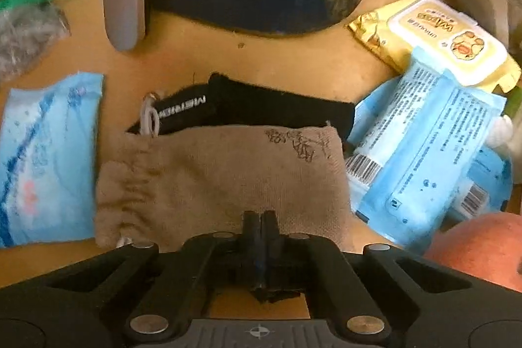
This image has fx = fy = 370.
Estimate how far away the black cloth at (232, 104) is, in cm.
22.7
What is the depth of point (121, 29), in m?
0.225
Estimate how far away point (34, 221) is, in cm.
17.5
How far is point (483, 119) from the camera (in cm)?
19.9
